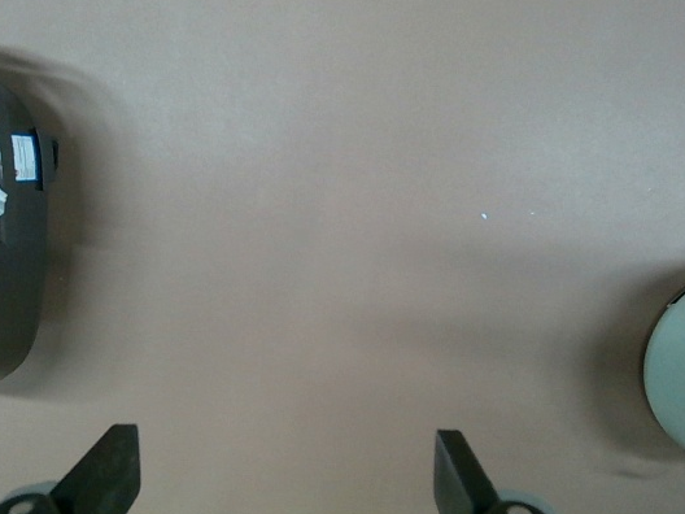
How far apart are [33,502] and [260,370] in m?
0.527

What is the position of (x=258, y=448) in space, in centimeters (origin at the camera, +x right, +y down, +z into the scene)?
(-10.8, 24.7, 63.9)

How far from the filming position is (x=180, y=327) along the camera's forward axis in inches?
24.04

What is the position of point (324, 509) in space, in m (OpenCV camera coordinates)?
(-0.023, 0.334, 0.655)

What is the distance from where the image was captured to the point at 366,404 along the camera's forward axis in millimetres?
631

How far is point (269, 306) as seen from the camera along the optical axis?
1.993 feet

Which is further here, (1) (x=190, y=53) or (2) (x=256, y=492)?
(2) (x=256, y=492)

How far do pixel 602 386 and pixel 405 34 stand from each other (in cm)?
48.3

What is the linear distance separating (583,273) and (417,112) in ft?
0.899

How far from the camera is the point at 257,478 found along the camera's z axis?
64.6cm

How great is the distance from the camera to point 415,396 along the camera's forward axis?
63.0 cm

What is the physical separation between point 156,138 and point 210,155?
0.066m

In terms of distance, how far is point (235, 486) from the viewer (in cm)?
64.8

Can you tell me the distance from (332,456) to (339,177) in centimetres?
35.4

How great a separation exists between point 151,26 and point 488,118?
39.1cm

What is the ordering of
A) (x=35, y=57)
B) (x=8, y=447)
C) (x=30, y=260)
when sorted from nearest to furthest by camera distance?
(x=30, y=260)
(x=35, y=57)
(x=8, y=447)

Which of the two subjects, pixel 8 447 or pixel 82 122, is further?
pixel 8 447

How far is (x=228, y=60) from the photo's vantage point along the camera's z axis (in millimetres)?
559

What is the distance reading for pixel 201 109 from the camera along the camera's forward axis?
1.861 feet

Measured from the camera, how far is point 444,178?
0.586m

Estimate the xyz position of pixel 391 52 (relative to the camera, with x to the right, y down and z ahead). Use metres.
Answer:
(0.054, -0.226, 0.562)

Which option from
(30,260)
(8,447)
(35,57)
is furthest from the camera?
(8,447)

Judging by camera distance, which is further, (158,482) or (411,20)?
(158,482)
